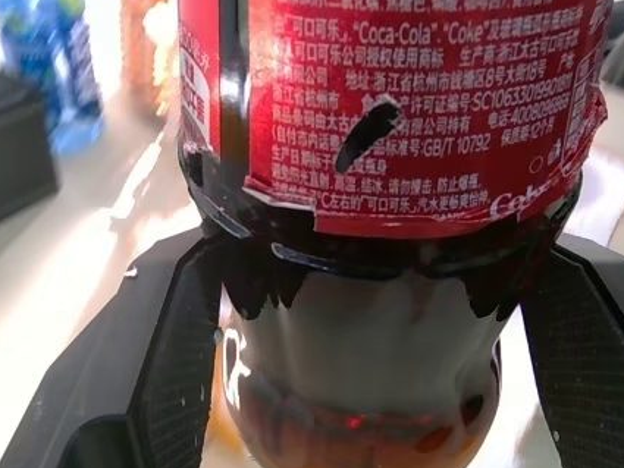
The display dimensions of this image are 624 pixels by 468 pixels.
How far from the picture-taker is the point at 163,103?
508 mm

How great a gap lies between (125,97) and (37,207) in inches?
6.83

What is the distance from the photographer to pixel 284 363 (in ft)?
0.289

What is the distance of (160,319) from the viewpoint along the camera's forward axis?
7.0 cm

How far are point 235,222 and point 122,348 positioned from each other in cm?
1.9

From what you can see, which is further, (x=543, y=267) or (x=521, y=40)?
(x=543, y=267)

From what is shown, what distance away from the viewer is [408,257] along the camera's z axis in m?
0.065

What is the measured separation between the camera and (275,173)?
0.064m

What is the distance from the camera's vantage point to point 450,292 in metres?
0.070

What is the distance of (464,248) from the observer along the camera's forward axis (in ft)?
0.216

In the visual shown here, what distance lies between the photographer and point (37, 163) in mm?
431

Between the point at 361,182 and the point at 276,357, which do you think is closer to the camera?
the point at 361,182

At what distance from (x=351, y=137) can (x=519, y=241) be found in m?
0.025

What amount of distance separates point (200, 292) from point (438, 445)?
0.156 feet

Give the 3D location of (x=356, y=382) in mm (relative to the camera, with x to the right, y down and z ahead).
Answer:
(6, 22, 86)

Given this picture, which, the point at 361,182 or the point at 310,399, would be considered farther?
the point at 310,399

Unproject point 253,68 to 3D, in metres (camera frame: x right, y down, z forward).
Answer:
(-0.006, -0.017, 0.059)

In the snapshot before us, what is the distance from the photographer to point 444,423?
9.5 cm

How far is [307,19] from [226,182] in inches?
0.88

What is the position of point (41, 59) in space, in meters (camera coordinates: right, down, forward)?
(-0.212, -0.138, 0.446)

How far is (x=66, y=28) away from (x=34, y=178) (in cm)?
12.2
